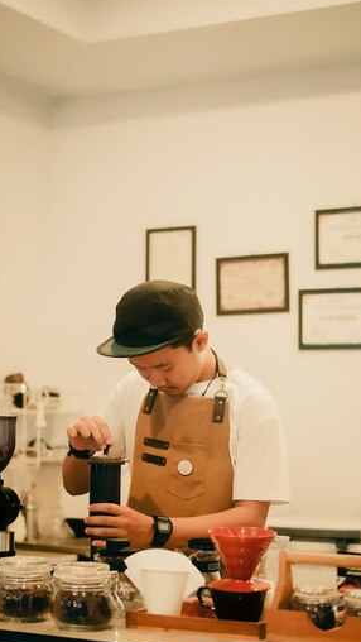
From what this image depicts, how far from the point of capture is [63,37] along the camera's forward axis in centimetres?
463

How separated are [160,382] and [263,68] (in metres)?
2.49

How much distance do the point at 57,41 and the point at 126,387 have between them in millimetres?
2019

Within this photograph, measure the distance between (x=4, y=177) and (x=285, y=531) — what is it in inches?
92.2

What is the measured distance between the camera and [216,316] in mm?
5071

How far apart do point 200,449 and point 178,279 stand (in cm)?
208

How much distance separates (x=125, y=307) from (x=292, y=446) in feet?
7.27

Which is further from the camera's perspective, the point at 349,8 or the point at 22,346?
the point at 22,346

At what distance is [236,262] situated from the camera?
16.5 feet

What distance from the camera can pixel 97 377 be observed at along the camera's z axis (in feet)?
17.4

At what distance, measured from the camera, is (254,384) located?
3.23m

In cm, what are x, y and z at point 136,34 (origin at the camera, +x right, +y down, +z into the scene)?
(-20, -133, 459)

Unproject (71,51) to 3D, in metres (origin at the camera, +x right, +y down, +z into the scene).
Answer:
(-0.53, -1.32, 4.82)

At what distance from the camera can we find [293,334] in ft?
16.1

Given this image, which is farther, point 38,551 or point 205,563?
point 38,551

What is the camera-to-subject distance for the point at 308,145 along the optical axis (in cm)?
494

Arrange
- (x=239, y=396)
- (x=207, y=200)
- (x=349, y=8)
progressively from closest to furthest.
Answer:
(x=239, y=396), (x=349, y=8), (x=207, y=200)

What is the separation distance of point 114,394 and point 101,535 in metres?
1.00

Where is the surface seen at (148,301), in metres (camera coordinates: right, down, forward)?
(-0.09, -0.06, 2.83)

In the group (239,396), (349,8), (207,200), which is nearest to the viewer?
(239,396)

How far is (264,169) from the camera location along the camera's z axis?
503cm

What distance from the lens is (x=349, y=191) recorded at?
15.8 ft

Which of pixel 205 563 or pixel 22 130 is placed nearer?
pixel 205 563
